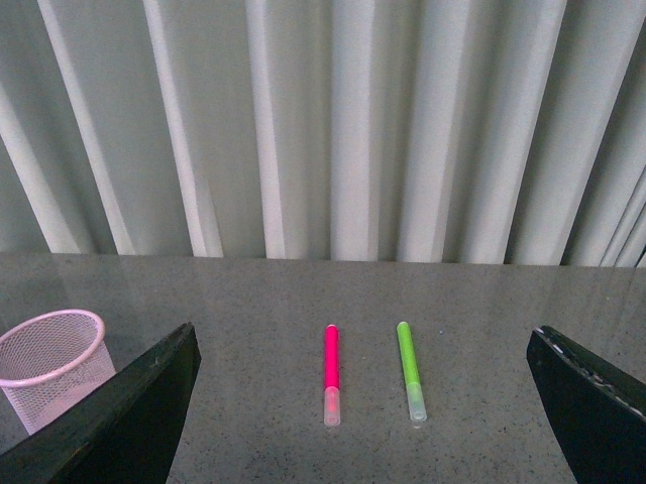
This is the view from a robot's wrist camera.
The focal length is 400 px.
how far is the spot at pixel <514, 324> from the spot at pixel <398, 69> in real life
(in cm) 37 centimetres
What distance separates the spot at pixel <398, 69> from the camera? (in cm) 54 centimetres
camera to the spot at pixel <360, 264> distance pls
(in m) 0.64 metres
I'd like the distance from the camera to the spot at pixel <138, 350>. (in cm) 48 centimetres
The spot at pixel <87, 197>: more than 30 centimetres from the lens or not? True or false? true
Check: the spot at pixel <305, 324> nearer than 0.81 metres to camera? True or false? true
